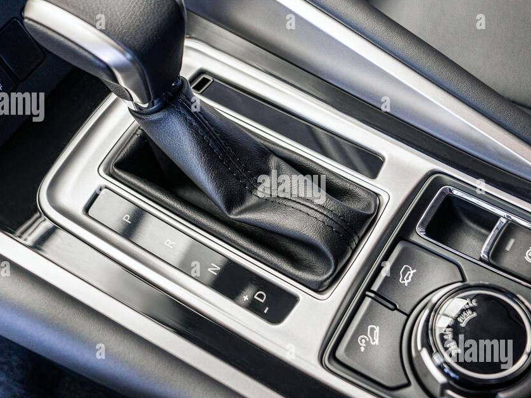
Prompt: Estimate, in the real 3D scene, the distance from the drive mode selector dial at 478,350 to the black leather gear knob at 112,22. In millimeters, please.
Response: Around 209 mm, point to point.

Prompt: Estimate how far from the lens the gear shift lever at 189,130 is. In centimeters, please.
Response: The depth is 42.8 cm.

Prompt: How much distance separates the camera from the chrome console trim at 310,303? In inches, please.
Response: Its depth is about 17.7 in.

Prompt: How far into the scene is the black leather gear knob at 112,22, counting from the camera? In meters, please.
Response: Somewhere near 0.372 m.

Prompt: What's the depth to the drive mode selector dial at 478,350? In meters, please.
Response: Its depth is about 0.423 m.

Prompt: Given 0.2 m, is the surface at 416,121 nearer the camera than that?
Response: No

